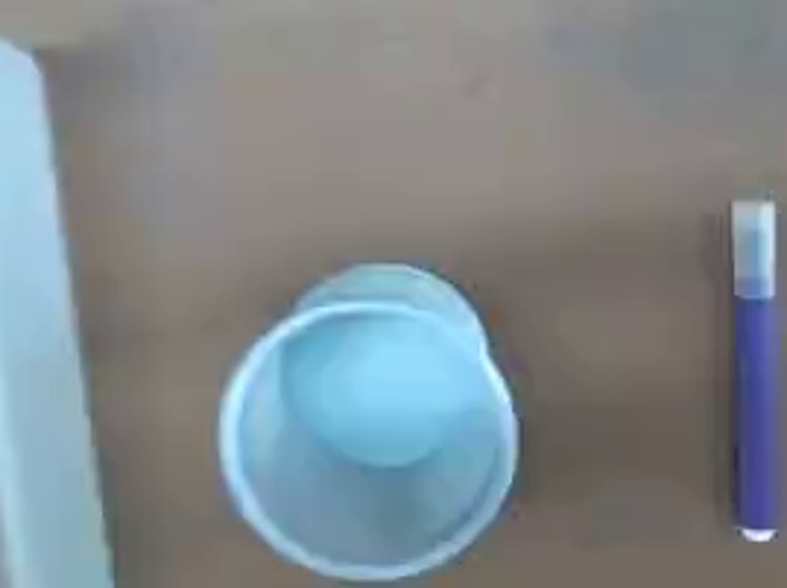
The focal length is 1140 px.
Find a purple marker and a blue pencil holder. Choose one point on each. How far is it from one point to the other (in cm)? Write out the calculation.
Purple marker: pixel (756, 375), depth ≈ 43.0 cm
Blue pencil holder: pixel (370, 416), depth ≈ 44.0 cm
Gap in the image plane ≈ 14.8 cm
Depth gap = 44.0 - 43.0 = 1.0 cm
Total distance = √(gap in the image plane² + depth gap²) = √(14.8² + 1.0²) = 14.8 cm
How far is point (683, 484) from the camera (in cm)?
44.7
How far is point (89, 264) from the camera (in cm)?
43.5
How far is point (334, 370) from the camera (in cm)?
43.7
